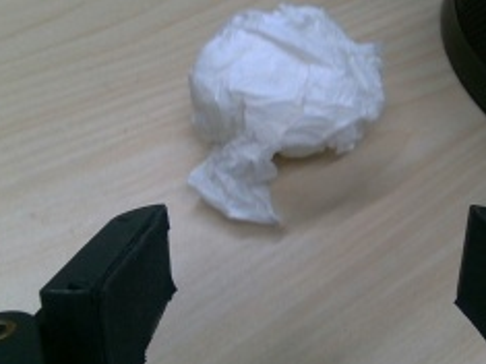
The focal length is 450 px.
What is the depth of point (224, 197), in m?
0.156
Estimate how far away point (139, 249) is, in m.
0.079
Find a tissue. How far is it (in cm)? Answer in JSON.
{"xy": [286, 83], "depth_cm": 14.2}
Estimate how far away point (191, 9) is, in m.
0.217
